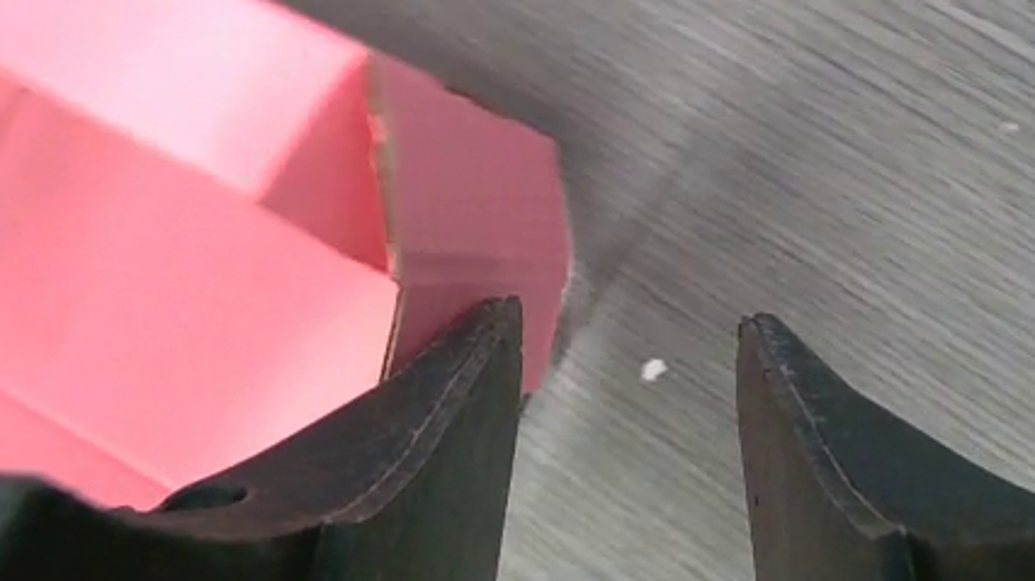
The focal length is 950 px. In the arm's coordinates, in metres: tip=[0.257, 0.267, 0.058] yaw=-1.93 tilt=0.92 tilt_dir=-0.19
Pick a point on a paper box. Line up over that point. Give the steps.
Paper box: at (166, 215)
Spot straight below the gripper: (672, 308)
Offset right in the image ~ -0.115 m
Offset up in the image ~ 0.018 m
Image right, in the arm's axes = (cos(yaw), sin(yaw)) = (cos(-1.93), sin(-1.93)) = (-0.352, -0.936)
Image up, in the arm's axes = (-sin(yaw), cos(yaw)) = (0.936, -0.352)
Move = offset right * image right + offset up * image up = -0.115 * (-0.352, -0.936) + 0.018 * (0.936, -0.352) = (0.057, 0.101) m
Target = tip + move = (0.257, 0.267) + (0.057, 0.101) = (0.314, 0.368) m
Length of the move = sqrt(0.057**2 + 0.101**2) = 0.116 m
Lined up before the move (within 0.02 m)? 0.116 >= 0.02, so no
